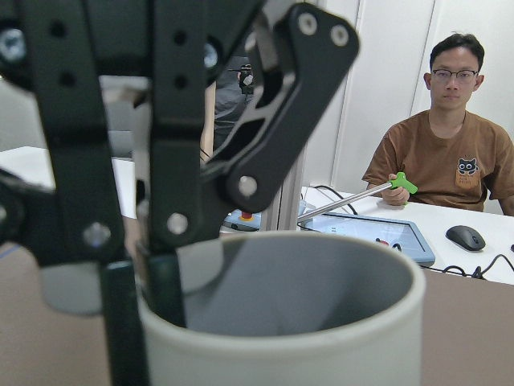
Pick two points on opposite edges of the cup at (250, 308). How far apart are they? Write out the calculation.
Physical span ~ 7.5 cm
Edge pixels: (139, 308), (421, 308)
Apparent span = 421 - 139 = 282 px
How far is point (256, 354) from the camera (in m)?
0.082
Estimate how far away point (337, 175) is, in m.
2.563
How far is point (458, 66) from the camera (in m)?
1.317
